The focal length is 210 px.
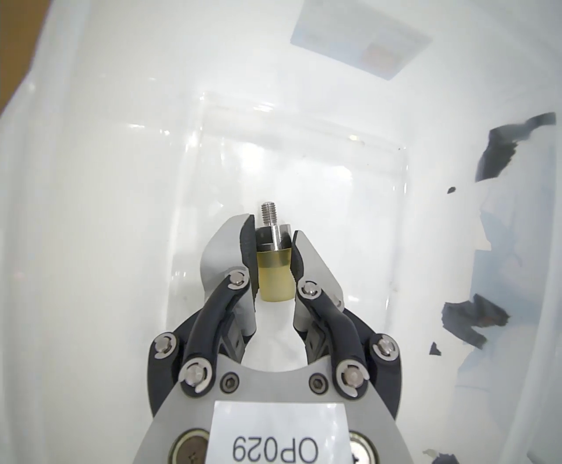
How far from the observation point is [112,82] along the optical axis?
148 mm

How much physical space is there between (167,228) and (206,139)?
0.074m

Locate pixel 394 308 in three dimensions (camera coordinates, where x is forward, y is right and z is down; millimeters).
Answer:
(185, 110, 66)

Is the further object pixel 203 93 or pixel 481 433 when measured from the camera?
pixel 481 433

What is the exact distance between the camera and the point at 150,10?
15.5 centimetres

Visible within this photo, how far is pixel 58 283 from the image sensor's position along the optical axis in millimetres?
137

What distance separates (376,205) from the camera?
186 millimetres

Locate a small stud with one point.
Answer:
(275,269)

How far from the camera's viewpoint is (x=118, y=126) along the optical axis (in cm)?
14.9

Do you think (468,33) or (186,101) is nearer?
(186,101)

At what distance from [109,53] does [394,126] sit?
24.8 centimetres

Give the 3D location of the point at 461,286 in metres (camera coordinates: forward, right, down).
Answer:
(0.201, 0.191, 0.052)

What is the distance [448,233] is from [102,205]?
29.9cm

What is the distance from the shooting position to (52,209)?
0.450ft

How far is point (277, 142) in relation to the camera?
16.9 centimetres

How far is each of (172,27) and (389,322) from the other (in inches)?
12.23

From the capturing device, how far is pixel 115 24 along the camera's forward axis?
0.149 meters
